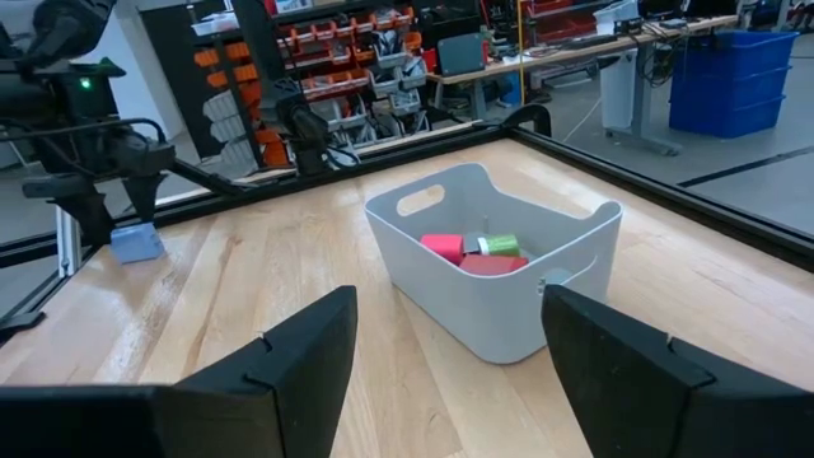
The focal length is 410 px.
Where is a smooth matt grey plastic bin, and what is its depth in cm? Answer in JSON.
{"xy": [485, 307], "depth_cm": 25.8}
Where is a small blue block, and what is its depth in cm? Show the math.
Pixel: (136, 246)
Edges: (111, 248), (159, 238)
Apparent span = √((159 − 111)² + (248 − 238)²) = 49 px
Actual span ≈ 6.6 cm
Depth = focal length × actual span / apparent span = 410 × 6.6 / 49 = 55.2 cm
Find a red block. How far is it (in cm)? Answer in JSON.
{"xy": [445, 243], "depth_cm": 39.0}
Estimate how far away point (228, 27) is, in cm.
244.2
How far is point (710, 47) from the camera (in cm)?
267.2
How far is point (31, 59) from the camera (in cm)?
44.0
